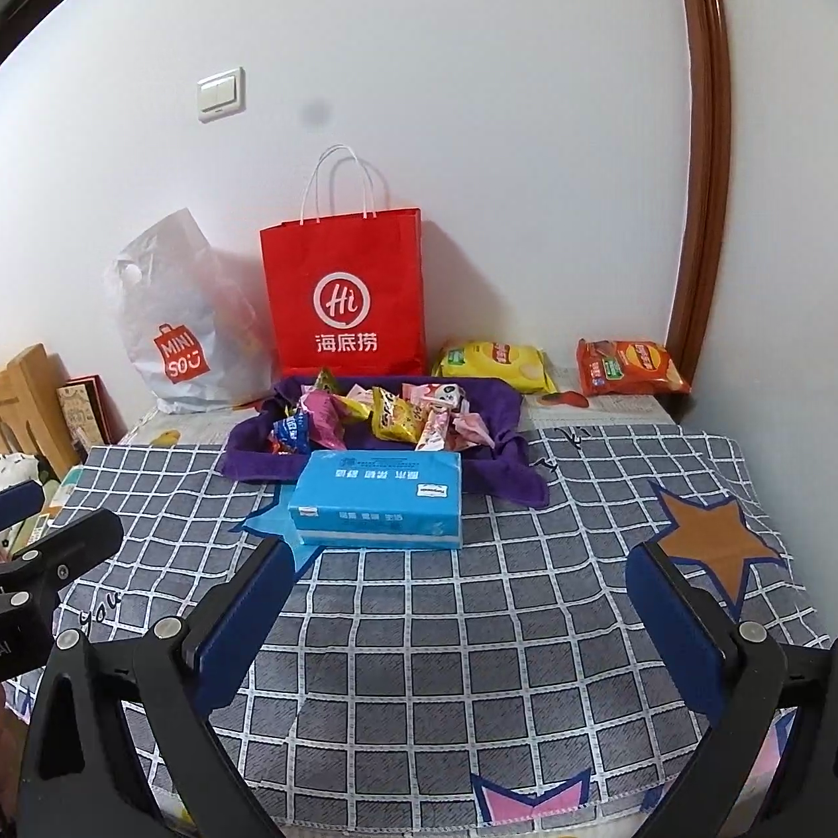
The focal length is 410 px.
> Determine whether the blue tissue pack at <354, 498> is narrower than 210 mm. Format: JSON
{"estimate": true}
> Can you tell how far the white plastic bag at <193, 334> is from the camera? In millimeters, please. Format: JSON
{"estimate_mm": 503}
> Checking: how far is the yellow chip bag at <517, 364> from my camera right now? In millimeters, please. Format: JSON
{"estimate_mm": 632}
> Which is nearest the camera out of the red paper bag at <344, 280> and the orange chip bag at <609, 367>? Format: JSON
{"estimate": "red paper bag"}
> Please determine how far apart the yellow chip bag at <517, 364> and the white plastic bag at <193, 334> are. In millimeters, please. Format: JSON
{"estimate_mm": 505}
